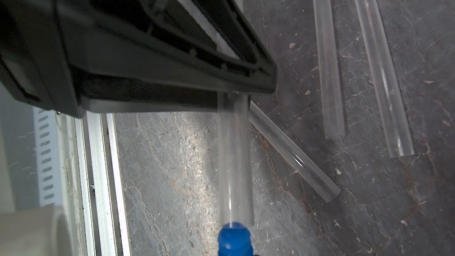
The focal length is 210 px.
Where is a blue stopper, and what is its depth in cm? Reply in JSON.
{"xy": [236, 253], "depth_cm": 8.4}
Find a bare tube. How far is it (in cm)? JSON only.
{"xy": [399, 144], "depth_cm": 16.0}
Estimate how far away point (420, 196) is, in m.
0.16
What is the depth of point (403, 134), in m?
0.16
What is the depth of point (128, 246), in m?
0.23
